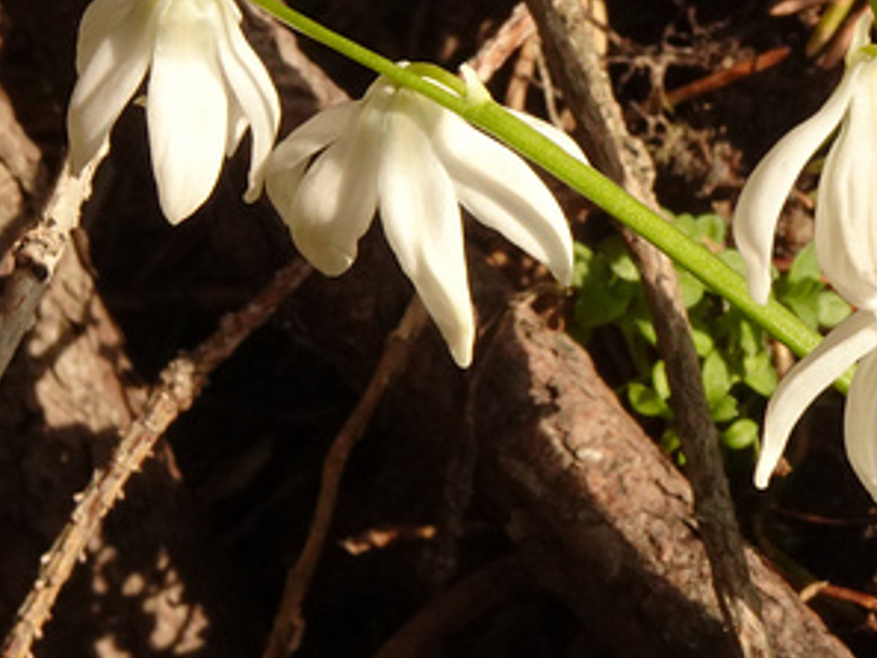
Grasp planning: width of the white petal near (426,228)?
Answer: 0.5 cm
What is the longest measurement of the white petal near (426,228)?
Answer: 1.7 cm
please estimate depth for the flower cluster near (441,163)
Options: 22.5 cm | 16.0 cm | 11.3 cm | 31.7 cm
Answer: 16.0 cm
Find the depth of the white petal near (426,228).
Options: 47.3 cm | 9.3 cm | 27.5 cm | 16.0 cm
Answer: 16.0 cm
